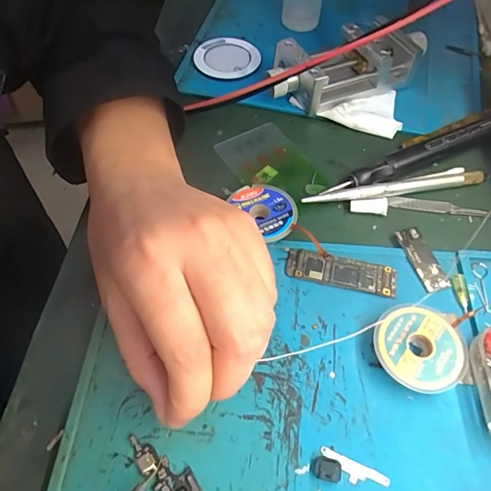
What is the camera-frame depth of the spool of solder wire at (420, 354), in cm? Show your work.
Edges: (373, 349), (467, 349)
Actual span across the line of sight ≈ 4.9 cm
Apparent span = 467 - 373 = 94 px
Focal length ≈ 410 px
Depth = focal length · actual span / apparent span = 410 · 4.9 / 94 = 21.4 cm
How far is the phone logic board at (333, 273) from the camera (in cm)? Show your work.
Edges: (286, 260), (396, 282)
Actual span across the line of sight ≈ 6.7 cm
Apparent span = √((396 - 286)² + (282 - 260)²) = 112 px
Depth = focal length · actual span / apparent span = 410 · 6.7 / 112 = 24.5 cm
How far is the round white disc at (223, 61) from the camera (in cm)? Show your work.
Edges: (192, 58), (261, 58)
Actual span across the line of sight ≈ 6.0 cm
Apparent span = 261 - 192 = 69 px
Depth = focal length · actual span / apparent span = 410 · 6.0 / 69 = 35.7 cm
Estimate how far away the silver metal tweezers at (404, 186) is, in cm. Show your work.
Edges: (300, 199), (483, 173)
Actual span across the line of sight ≈ 12.5 cm
Apparent span = √((483 - 300)² + (199 - 173)²) = 185 px
Depth = focal length · actual span / apparent span = 410 · 12.5 / 185 = 27.7 cm
